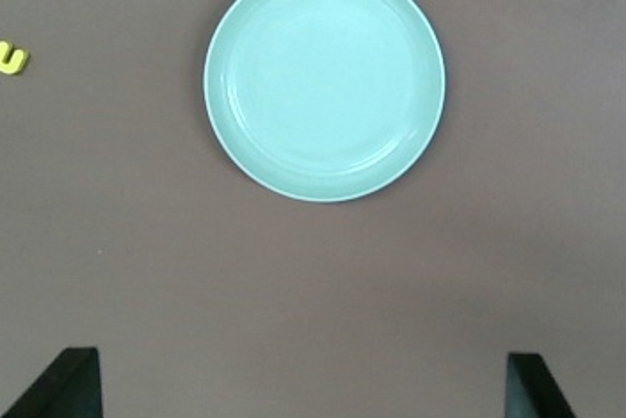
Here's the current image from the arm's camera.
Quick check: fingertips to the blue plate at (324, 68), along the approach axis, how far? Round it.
That'd be 43 centimetres.
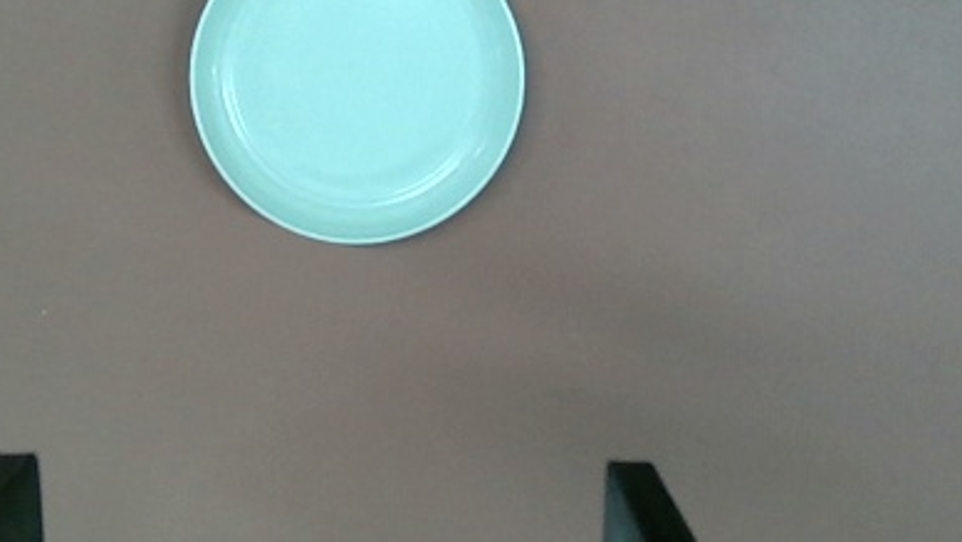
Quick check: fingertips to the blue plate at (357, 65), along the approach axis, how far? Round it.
That'd be 43 centimetres.
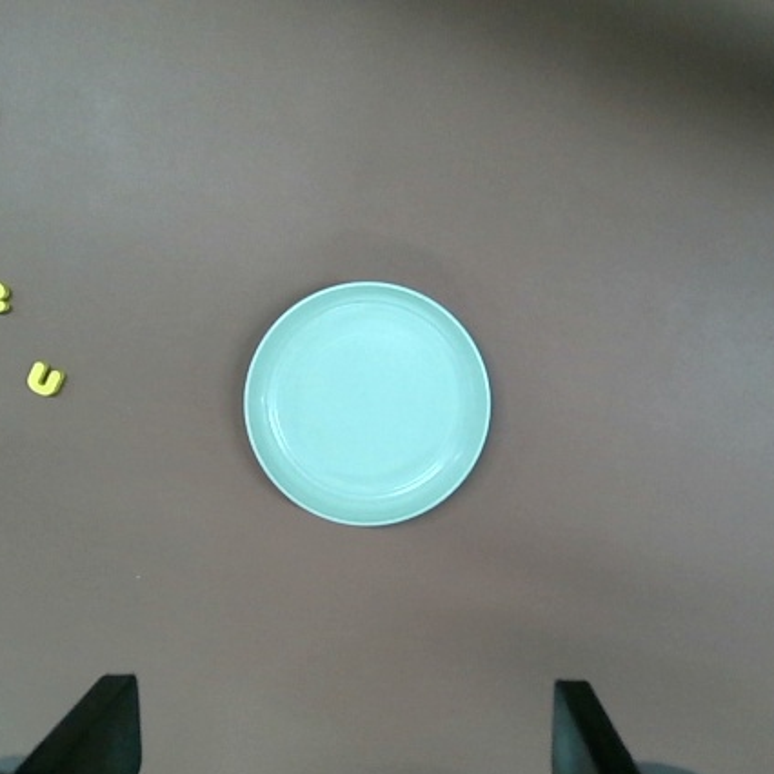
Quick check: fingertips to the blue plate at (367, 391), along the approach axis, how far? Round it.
That'd be 43 centimetres.
